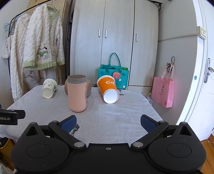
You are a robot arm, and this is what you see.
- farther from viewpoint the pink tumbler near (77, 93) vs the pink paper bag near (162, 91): The pink paper bag.
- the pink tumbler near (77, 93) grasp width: 5.7 centimeters.
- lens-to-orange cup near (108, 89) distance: 37.3 centimeters.
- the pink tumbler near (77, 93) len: 11.9 centimeters.
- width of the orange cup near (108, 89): 6.8 centimeters.
